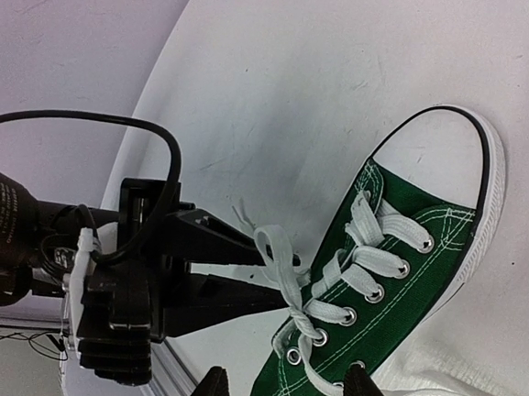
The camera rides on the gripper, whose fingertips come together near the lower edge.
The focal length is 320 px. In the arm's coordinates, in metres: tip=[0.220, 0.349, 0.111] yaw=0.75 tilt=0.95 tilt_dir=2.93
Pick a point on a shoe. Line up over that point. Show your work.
Shoe: at (408, 236)
Where the gripper would land: (380, 346)
Error right in the image: about 0.022 m
Error up in the image: about 0.053 m
Image right, in the arm's axes = (cos(yaw), sin(yaw)) = (cos(0.75), sin(0.75)) = (0.732, 0.682)
Image up, in the arm's axes = (-sin(yaw), cos(yaw)) = (-0.682, 0.732)
Move = error right * image right + error up * image up = 0.022 * (0.732, 0.682) + 0.053 * (-0.682, 0.732) = (-0.020, 0.054) m
New position = tip + move = (0.220, 0.349) + (-0.020, 0.054) = (0.200, 0.403) m
Length of the move = sqrt((-0.020)^2 + 0.054^2) = 0.058 m
Lined up before the move (within 0.02 m)? 0.058 >= 0.02, so no
